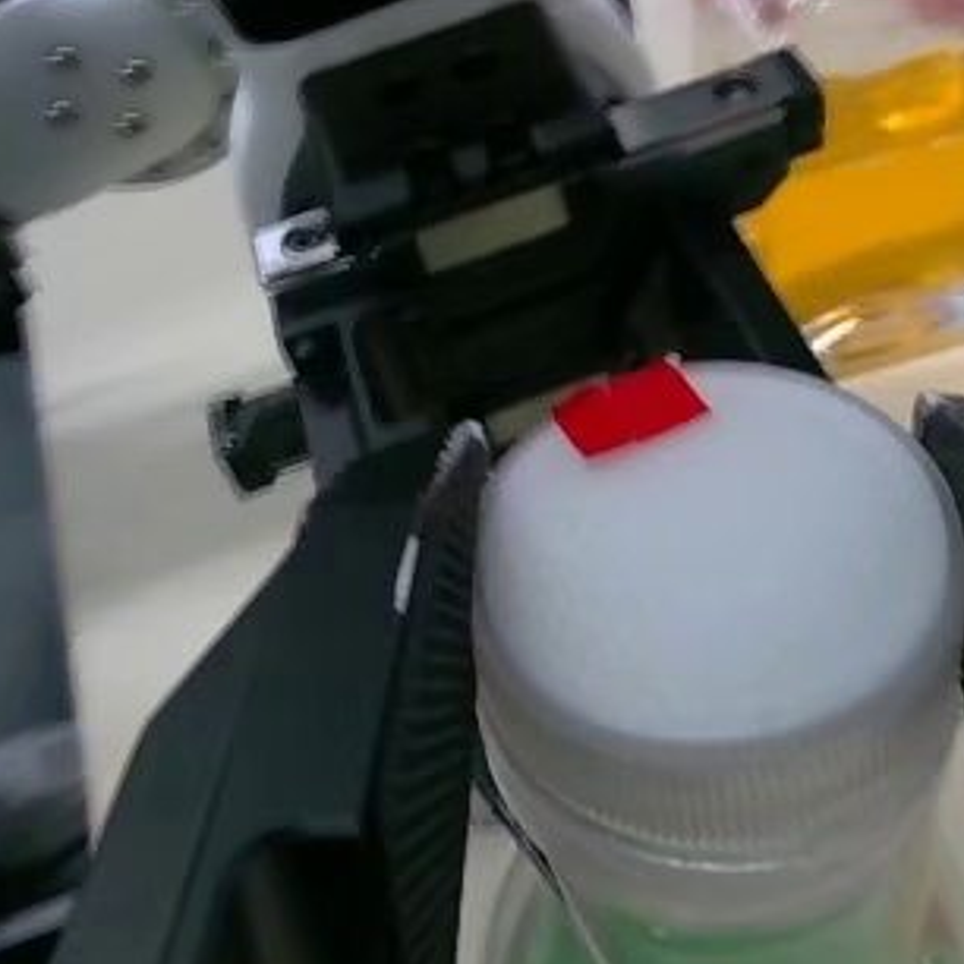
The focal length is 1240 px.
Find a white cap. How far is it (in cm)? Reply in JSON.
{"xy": [723, 600], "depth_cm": 8.4}
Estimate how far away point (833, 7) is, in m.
0.318
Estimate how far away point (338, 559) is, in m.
0.076
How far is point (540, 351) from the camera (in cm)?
17.0
